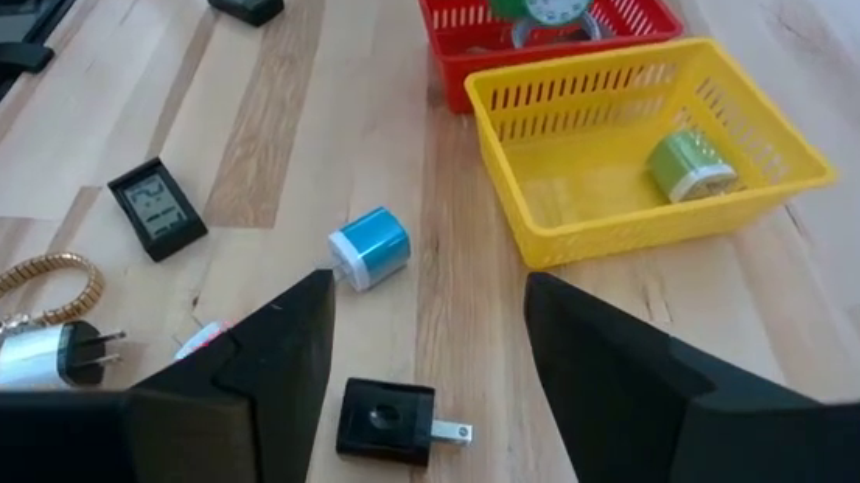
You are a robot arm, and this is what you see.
Along the gripper's pointing direction, the green roll near (691,171) lies ahead of the fingertips by 17 cm.
Seen from the wrist camera, the green roll near (691,171) is offset from the fingertips by 16 cm to the right.
